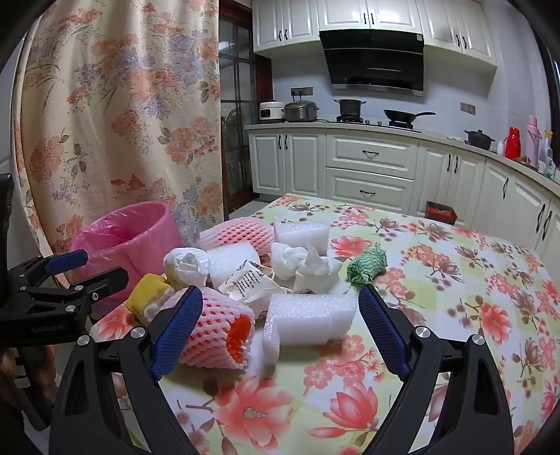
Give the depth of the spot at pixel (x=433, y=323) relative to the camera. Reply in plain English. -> The camera sees the spot at pixel (x=433, y=323) at a depth of 8.2 in.
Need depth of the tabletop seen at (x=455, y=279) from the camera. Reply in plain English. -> Seen from the camera, the tabletop seen at (x=455, y=279) lies at a depth of 10.5 in.
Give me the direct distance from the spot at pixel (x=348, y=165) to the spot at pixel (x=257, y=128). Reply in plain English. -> The estimated distance from the spot at pixel (x=257, y=128) to the spot at pixel (x=348, y=165) is 35.6 in.
